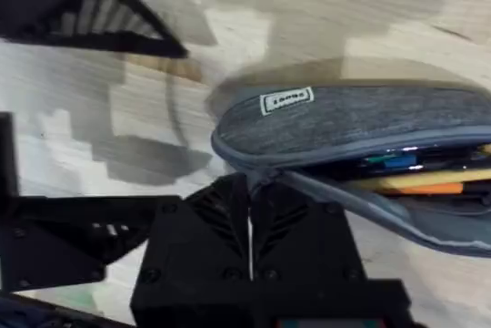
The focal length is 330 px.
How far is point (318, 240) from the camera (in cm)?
14.4
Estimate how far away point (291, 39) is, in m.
0.260
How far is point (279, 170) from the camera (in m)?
0.203
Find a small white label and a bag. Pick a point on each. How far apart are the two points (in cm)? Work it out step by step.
Small white label: at (277, 100), depth: about 23.6 cm
Bag: at (290, 128), depth: about 21.0 cm
Offset in the image plane: about 2.3 cm
Depth offset = 23.6 - 21.0 = 2.6 cm
Total distance = sqrt(offset in the image plane^2 + depth offset^2) = sqrt(2.3^2 + 2.6^2) = 3.5 cm
